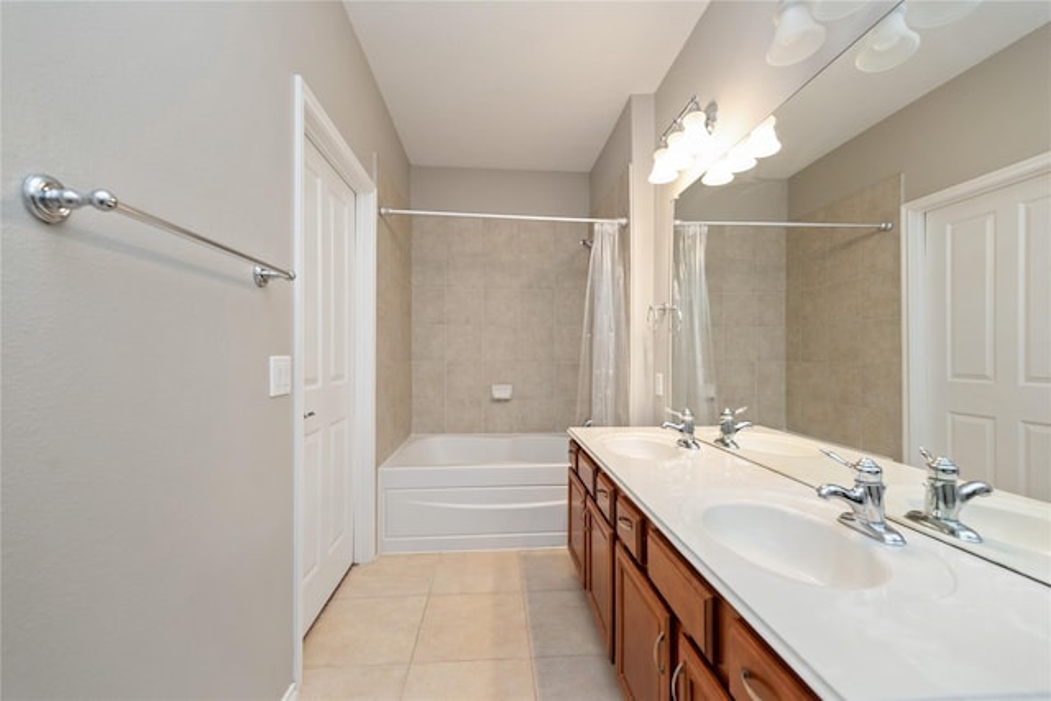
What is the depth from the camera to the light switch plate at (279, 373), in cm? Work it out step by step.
Edges: (279, 355), (280, 396)
Actual size across the line of sight ≈ 12.9 cm
Size in the image = √((280 − 279)² + (396 − 355)²) = 41 px
Focal length ≈ 420 px
Distance = focal length × actual size / size in the image = 420 × 12.9 / 41 = 132.1 cm
